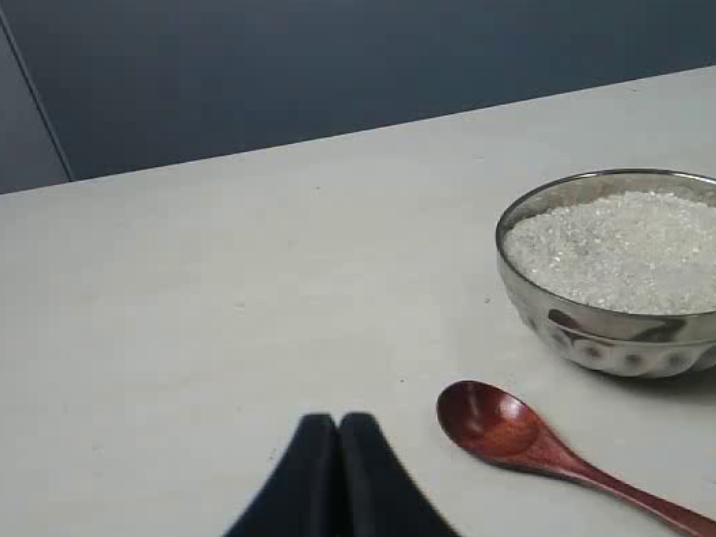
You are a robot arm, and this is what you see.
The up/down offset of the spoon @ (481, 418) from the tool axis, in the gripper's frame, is 4.2 in down.
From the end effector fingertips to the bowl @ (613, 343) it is 8.7 in.
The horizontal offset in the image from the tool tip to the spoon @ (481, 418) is 2.9 in right.
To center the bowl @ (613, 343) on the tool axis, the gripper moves 4.9 in right and 2.3 in down.
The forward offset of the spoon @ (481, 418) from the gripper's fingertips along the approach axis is 7.5 in.
